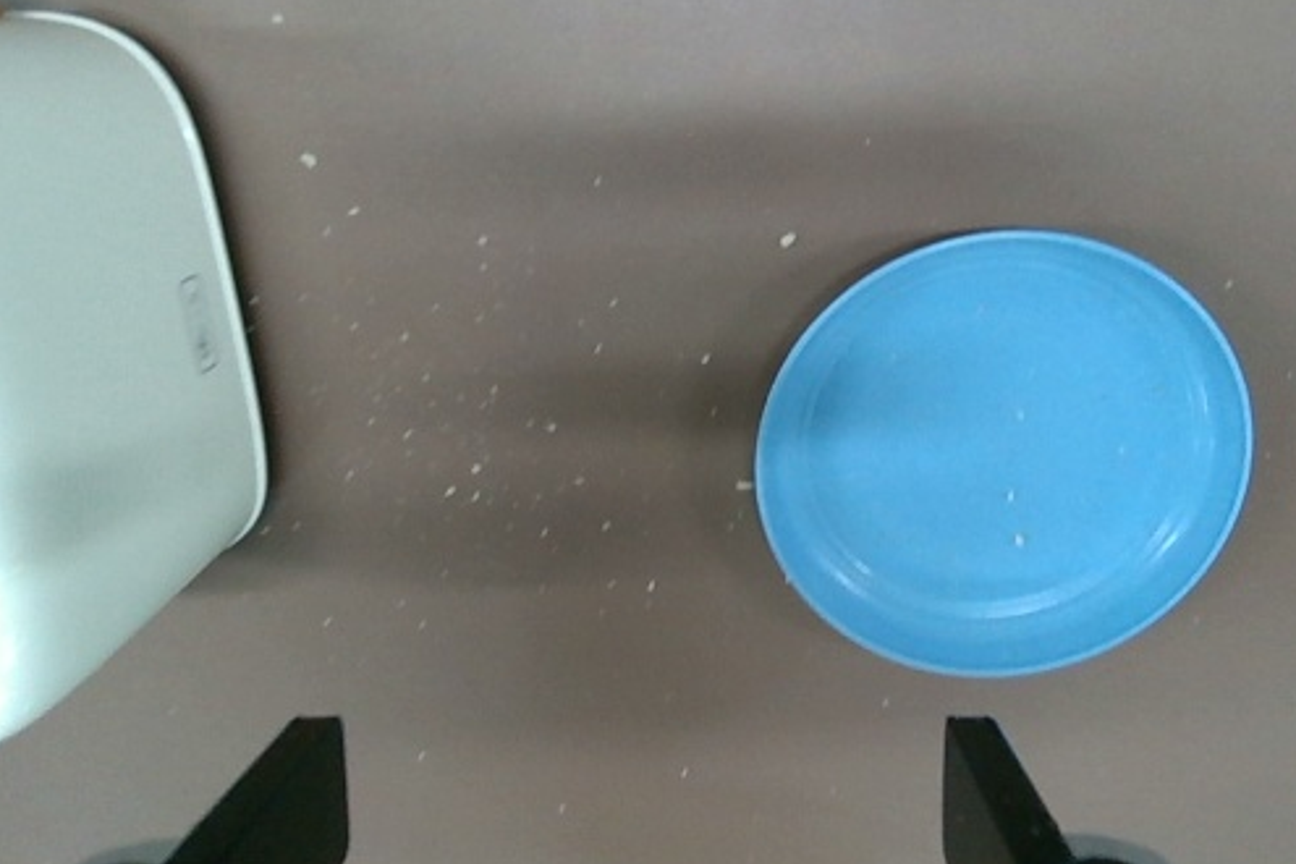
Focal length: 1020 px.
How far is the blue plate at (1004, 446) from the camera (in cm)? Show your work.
True span: about 19.8 cm
Edges: (757, 452), (1250, 452)
Span in the image = 1250 - 757 = 493 px
Depth = focal length * true span / span in the image = 1020 * 19.8 / 493 = 41.0 cm
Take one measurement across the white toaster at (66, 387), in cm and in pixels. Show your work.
True span: about 23.9 cm
Edges: (66, 17), (66, 692)
Span in the image = 692 - 17 = 675 px
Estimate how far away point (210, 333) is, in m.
0.40
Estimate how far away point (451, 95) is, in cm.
39.8
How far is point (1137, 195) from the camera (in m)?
0.40
